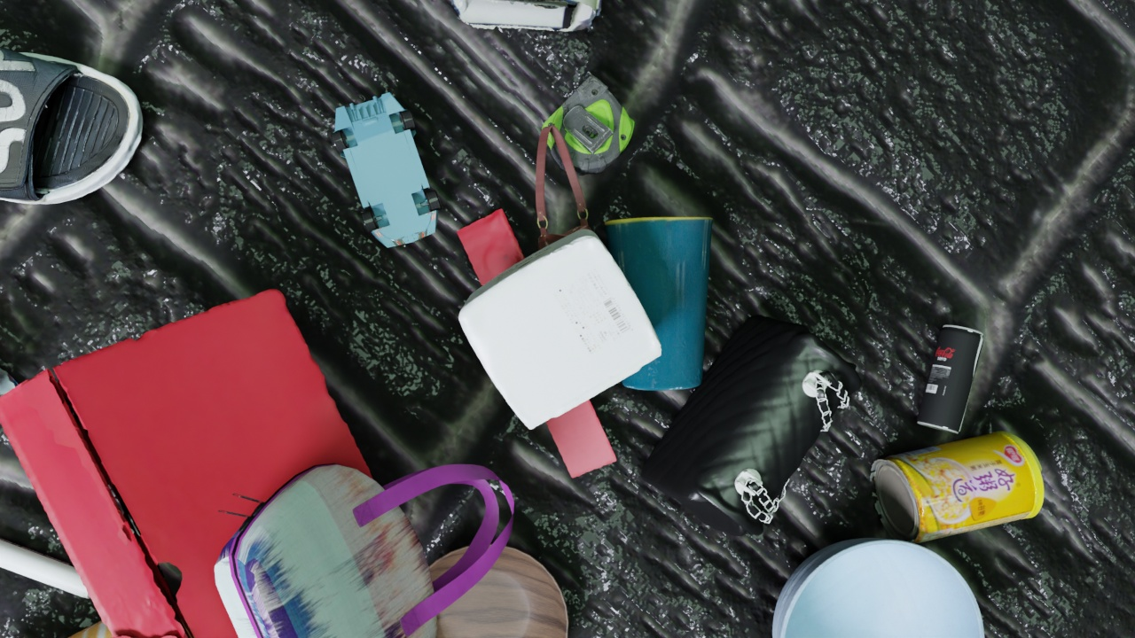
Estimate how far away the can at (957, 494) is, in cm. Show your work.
Opposite edges: (876, 506), (1041, 469)
Real span ~ 12.8 cm
Span in the image = sqrt((1041 - 876)**2 + (506 - 469)**2) = 169 px
Focal length ~ 810 px
Distance = focal length * real span / span in the image = 810 * 12.8 / 169 = 61.3 cm
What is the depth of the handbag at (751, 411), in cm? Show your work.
Opposite edges: (812, 333), (692, 514)
Real span ~ 15.3 cm
Span in the image = sqrt((812 - 692)**2 + (514 - 333)**2) = 217 px
Distance = focal length * real span / span in the image = 810 * 15.3 / 217 = 57.1 cm
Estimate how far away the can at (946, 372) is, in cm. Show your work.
Opposite edges: (963, 326), (937, 429)
Real span ~ 8.3 cm
Span in the image = sqrt((963 - 937)**2 + (429 - 326)**2) = 106 px
Distance = focal length * real span / span in the image = 810 * 8.3 / 106 = 63.4 cm
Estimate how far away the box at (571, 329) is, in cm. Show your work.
Opposite edges: (486, 372), (630, 285)
Real span ~ 11.5 cm
Span in the image = sqrt((630 - 486)**2 + (372 - 285)**2) = 168 px
Distance = focal length * real span / span in the image = 810 * 11.5 / 168 = 55.4 cm
